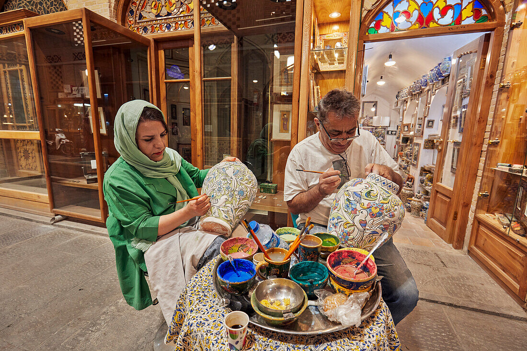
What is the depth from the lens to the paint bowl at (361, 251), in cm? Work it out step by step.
Opposite edges: (340, 248), (373, 261)
Real size across the view ~ 15.7 cm
Size in pixels = sqrt((373 - 340)**2 + (261 - 248)**2) = 35 px
Focal length ~ 240 px
Depth = focal length * real size / size in pixels = 240 * 15.7 / 35 = 107.7 cm
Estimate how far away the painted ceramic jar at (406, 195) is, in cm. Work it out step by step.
Opposite edges: (404, 186), (404, 204)
Real size across the view ~ 37.1 cm
Size in pixels = 204 - 186 = 18 px
Depth = focal length * real size / size in pixels = 240 * 37.1 / 18 = 494.7 cm
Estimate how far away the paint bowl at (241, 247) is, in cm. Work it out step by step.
Opposite edges: (220, 248), (258, 248)
Real size across the view ~ 18.7 cm
Size in pixels = 258 - 220 = 38 px
Depth = focal length * real size / size in pixels = 240 * 18.7 / 38 = 118.1 cm
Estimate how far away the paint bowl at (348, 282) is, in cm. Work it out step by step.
Opposite edges: (326, 267), (376, 267)
Real size across the view ~ 19.8 cm
Size in pixels = 376 - 326 = 50 px
Depth = focal length * real size / size in pixels = 240 * 19.8 / 50 = 95.0 cm
